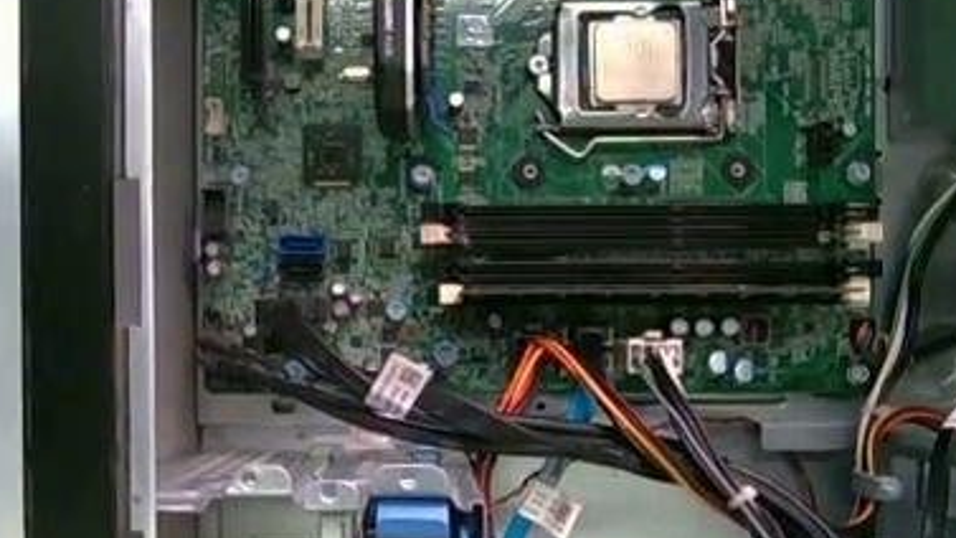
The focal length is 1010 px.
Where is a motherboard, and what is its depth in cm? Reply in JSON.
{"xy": [543, 77], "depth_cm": 36.3}
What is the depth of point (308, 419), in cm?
37.8
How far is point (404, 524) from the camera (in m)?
0.224
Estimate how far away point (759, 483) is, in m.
0.315
